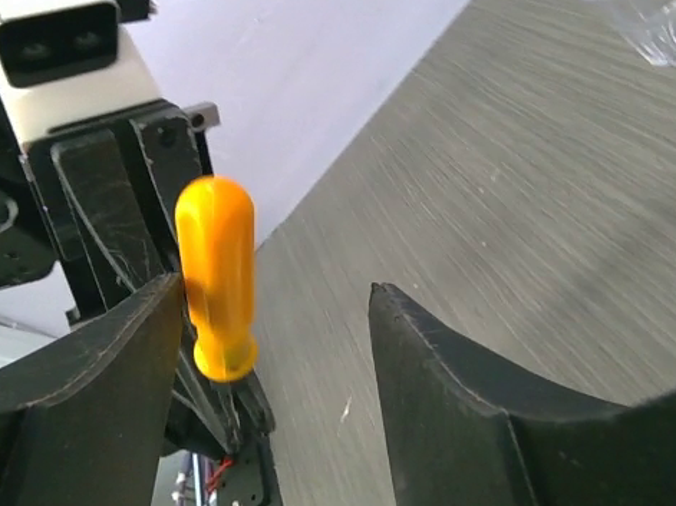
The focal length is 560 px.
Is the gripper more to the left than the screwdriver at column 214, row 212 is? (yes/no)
no
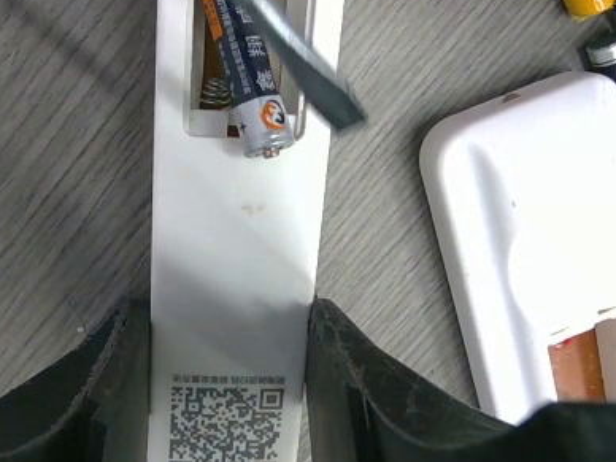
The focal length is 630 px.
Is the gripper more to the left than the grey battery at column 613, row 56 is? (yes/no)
yes
